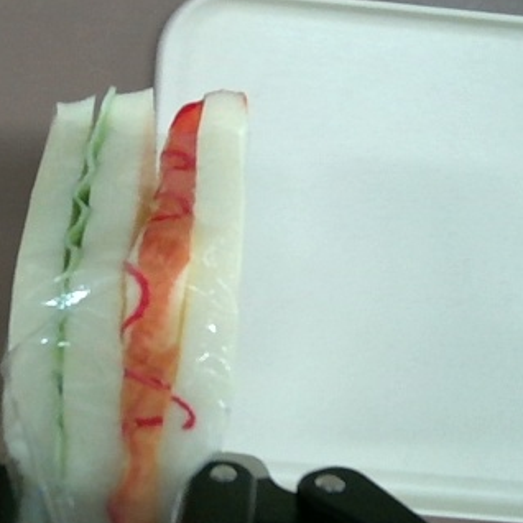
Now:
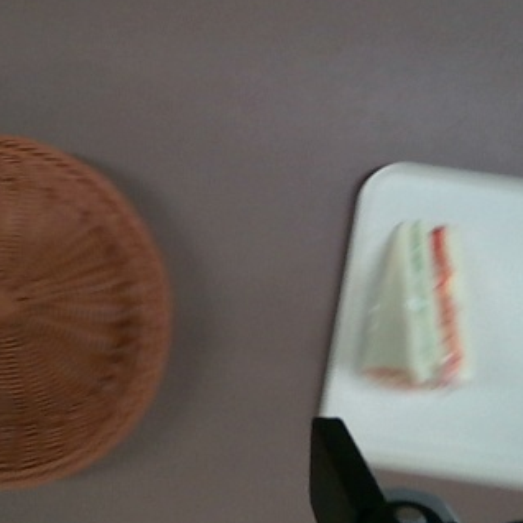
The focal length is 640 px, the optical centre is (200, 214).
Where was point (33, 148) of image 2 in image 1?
out of view
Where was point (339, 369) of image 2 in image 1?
hidden
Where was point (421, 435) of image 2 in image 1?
[300, 442]
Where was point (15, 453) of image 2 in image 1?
out of view
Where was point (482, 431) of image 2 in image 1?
[397, 431]
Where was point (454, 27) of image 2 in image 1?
out of view
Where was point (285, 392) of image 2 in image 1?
hidden
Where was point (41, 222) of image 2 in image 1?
out of view
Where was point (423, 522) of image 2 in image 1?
on the gripper
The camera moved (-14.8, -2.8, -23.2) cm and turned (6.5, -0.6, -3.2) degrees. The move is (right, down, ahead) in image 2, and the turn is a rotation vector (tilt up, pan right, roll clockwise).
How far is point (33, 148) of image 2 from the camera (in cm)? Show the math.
In image 1: out of view, so can't triangulate
Estimated depth ≈ 50.7 cm
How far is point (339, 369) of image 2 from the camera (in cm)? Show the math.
In image 1: hidden, so can't triangulate
Estimated depth ≈ 56.9 cm
